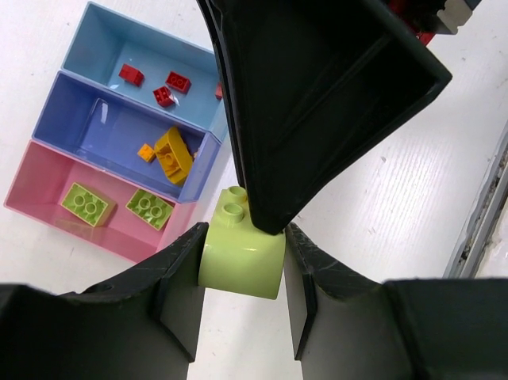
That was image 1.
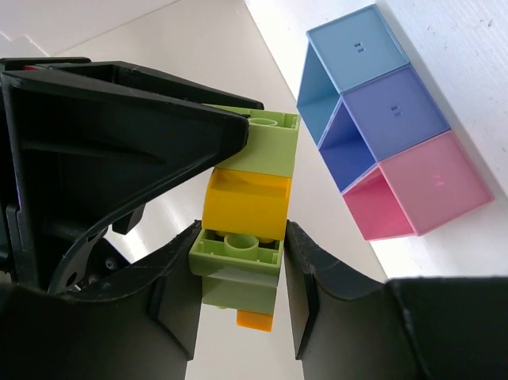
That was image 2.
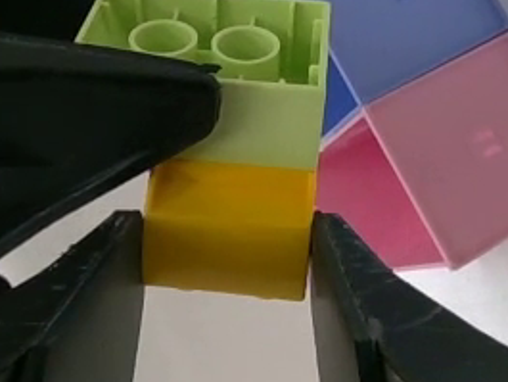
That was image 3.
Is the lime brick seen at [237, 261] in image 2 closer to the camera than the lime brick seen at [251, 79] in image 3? Yes
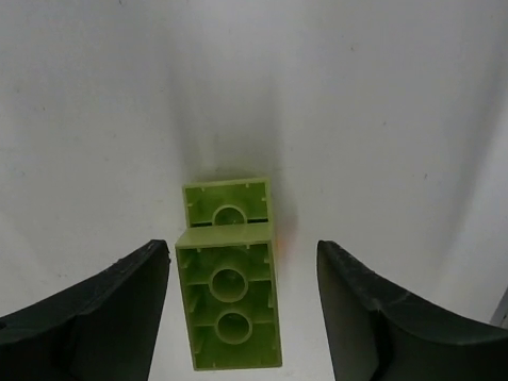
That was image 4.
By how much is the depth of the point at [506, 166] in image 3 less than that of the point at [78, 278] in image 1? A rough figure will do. 7 cm
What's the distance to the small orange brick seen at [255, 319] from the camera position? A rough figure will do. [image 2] About 13 cm
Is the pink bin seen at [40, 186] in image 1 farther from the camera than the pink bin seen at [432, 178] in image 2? Yes
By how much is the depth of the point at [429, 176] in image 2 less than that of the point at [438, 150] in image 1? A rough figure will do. 8 cm
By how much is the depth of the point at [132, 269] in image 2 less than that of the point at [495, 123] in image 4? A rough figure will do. 5 cm
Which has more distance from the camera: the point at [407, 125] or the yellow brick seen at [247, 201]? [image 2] The point at [407, 125]
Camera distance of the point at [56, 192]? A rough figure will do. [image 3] About 14 cm
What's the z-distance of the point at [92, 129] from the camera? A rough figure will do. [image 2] About 12 cm
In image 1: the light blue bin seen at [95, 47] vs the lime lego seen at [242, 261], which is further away The light blue bin
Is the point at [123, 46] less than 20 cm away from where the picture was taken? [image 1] No
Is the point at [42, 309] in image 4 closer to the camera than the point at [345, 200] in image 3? Yes
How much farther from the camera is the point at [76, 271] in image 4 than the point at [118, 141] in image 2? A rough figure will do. 8 cm
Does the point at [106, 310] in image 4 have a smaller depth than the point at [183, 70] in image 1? Yes
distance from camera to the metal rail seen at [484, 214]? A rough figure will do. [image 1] About 36 cm
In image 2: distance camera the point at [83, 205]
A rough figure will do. About 13 cm
